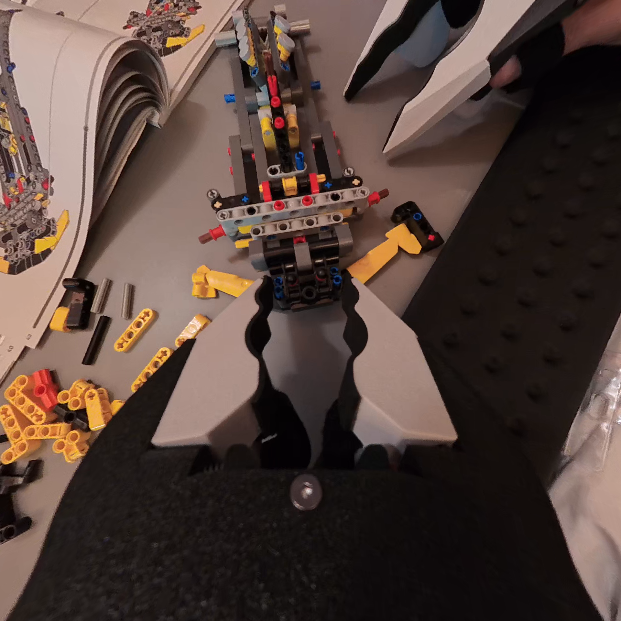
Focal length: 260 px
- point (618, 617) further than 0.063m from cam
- Yes.
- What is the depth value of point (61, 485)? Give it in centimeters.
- Approx. 15.0cm.
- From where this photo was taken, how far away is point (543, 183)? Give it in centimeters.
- Approx. 16.0cm.
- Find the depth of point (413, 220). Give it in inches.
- Approx. 6.3in.
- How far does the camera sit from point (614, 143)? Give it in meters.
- Approx. 0.164m.
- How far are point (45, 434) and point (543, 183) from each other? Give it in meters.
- Approx. 0.331m.
